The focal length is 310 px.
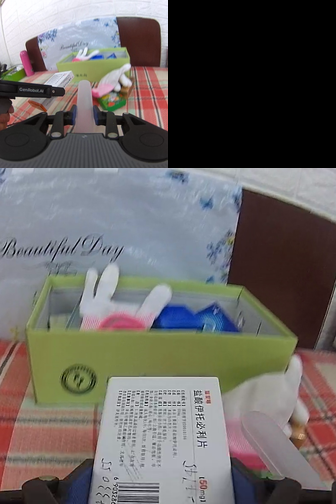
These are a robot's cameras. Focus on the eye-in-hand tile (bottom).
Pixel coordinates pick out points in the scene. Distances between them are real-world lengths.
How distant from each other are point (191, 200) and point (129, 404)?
0.33 m

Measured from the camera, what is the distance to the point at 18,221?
35.0cm

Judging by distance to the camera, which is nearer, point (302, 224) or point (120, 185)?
point (120, 185)

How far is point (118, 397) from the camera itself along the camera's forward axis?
155 mm

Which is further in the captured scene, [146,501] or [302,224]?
[302,224]

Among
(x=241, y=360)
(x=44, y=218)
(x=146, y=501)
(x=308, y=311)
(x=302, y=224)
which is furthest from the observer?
(x=308, y=311)

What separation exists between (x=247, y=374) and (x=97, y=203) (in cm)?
27.7

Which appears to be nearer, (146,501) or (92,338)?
(146,501)

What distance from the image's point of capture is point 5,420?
0.26 metres

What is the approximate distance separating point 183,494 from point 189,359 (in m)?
0.19

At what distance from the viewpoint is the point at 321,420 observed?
0.34 meters

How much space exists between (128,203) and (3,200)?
162 mm

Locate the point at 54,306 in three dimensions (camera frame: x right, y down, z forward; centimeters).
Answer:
(-15.2, -4.3, 39.8)

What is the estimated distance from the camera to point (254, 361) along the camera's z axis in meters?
0.32

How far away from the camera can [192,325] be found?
335mm

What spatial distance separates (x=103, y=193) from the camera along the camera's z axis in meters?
0.36

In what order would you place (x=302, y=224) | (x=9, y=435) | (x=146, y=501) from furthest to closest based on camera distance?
(x=302, y=224) → (x=9, y=435) → (x=146, y=501)

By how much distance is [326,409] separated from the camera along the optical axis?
1.191 feet

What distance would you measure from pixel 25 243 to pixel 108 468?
13.41 inches

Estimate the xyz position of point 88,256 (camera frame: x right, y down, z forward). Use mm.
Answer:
(-103, -108, 393)

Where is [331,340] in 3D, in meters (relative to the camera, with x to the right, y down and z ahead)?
(0.329, -0.002, 0.567)

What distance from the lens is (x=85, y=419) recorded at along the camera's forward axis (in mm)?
284

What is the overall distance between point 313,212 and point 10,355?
488mm
